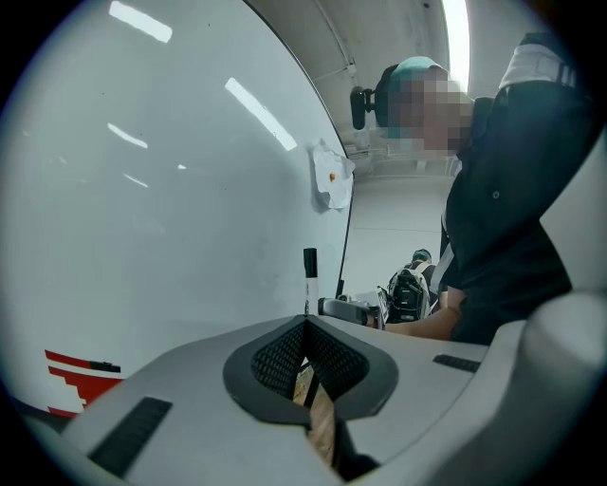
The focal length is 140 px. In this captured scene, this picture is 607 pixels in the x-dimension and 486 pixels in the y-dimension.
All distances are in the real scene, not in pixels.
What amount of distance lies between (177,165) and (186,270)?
12.6 centimetres

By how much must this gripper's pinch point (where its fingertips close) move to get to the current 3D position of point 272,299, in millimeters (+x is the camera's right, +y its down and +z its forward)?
(-67, 56, 154)

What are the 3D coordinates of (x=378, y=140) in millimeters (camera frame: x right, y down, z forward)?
(969, -1309, 1474)

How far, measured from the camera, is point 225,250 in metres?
0.187

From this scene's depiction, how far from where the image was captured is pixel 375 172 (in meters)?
2.017

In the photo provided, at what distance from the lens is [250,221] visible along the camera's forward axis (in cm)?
22.0

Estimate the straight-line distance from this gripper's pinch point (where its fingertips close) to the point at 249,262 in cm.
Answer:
14.8

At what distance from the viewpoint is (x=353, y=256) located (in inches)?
75.77

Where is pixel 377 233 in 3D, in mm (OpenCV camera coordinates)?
(1041, -145, 1880)

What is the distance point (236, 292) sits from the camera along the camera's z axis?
203mm

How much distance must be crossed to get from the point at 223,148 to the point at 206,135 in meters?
0.031

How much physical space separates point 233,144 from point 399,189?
245.9 centimetres

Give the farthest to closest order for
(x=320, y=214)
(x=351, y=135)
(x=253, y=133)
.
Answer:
(x=351, y=135), (x=320, y=214), (x=253, y=133)

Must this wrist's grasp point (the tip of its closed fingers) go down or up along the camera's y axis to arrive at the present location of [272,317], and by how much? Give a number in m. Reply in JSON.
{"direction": "down", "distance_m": 0.096}

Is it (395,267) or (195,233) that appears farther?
(395,267)

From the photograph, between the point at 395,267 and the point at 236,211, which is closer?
the point at 236,211

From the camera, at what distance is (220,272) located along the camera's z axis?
18.2 cm

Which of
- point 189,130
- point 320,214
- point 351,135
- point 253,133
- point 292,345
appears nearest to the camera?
point 292,345

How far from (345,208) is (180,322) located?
586 millimetres

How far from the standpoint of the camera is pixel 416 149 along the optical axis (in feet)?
4.608

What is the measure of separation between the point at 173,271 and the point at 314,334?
167 millimetres

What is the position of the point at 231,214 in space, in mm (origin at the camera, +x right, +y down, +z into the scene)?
(-102, -42, 192)

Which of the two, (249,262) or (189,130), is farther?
(249,262)

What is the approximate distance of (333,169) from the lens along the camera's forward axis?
0.437m

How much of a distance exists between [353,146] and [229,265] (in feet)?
6.813

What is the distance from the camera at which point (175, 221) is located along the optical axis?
5.22 inches

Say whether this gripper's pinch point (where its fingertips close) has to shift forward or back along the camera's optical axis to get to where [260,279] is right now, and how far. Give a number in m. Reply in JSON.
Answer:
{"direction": "forward", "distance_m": 0.130}
